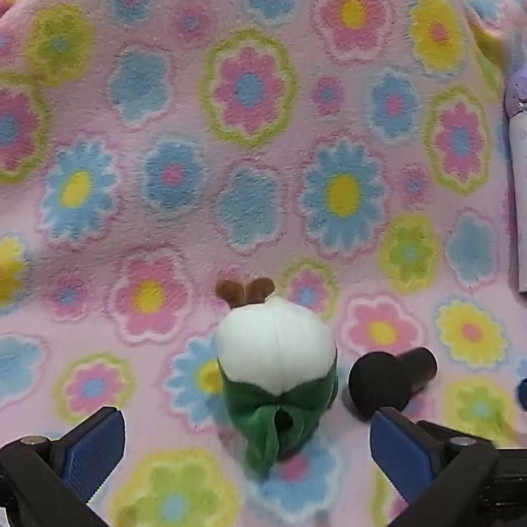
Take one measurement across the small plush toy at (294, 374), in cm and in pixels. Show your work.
True span ~ 5.4 cm
Edges: (222, 379), (336, 372)
Span in the image = sqrt((336 - 222)**2 + (379 - 372)**2) = 114 px
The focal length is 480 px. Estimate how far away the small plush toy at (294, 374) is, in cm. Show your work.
Distance = focal length * true span / span in the image = 480 * 5.4 / 114 = 22.7 cm
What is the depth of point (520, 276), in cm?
33.4
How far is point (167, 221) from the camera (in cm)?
32.1
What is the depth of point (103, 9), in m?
0.275
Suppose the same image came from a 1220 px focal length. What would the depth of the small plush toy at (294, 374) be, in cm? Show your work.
Distance = focal length * true span / span in the image = 1220 * 5.4 / 114 = 57.8 cm
